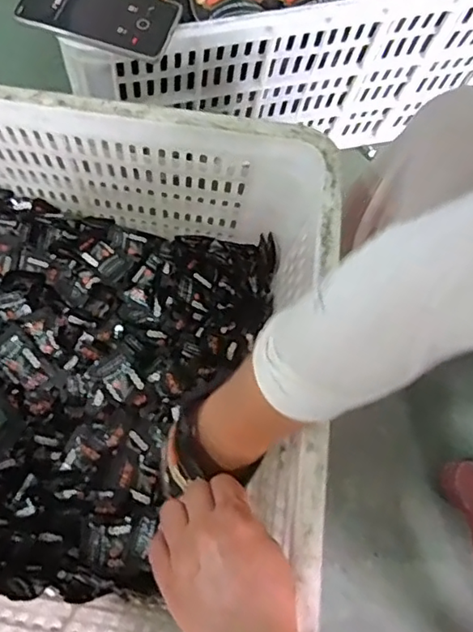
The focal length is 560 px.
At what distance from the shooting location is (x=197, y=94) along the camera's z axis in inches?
25.23

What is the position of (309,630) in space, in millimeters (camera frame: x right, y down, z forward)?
(39, 185, 385)

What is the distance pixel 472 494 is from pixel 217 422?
411 mm

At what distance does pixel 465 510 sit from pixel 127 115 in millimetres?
594

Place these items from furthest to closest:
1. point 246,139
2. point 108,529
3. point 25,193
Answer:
point 25,193 > point 108,529 > point 246,139

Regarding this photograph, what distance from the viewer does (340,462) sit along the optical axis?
0.755 metres

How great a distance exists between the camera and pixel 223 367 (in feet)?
2.125

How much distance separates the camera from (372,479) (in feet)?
2.473

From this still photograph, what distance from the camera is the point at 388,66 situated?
68.4cm

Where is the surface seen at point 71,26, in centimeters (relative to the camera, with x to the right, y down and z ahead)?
(-16.8, -29.3, 50.4)

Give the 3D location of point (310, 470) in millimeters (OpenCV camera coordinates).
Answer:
(45, 98, 407)

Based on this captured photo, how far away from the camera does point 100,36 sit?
50.3 cm

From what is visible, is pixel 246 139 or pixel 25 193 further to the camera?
pixel 25 193

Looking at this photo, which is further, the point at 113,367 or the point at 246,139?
the point at 113,367

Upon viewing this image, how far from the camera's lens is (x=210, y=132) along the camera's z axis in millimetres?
458

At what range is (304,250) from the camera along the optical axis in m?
0.499

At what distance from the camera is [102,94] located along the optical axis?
1.935 feet

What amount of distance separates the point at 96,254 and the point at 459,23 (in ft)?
1.655

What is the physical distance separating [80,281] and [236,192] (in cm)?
21.7

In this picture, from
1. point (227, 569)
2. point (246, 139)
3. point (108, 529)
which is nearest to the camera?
point (227, 569)

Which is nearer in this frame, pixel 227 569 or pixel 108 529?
pixel 227 569

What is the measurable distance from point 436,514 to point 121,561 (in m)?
0.395

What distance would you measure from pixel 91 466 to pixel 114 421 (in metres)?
0.049
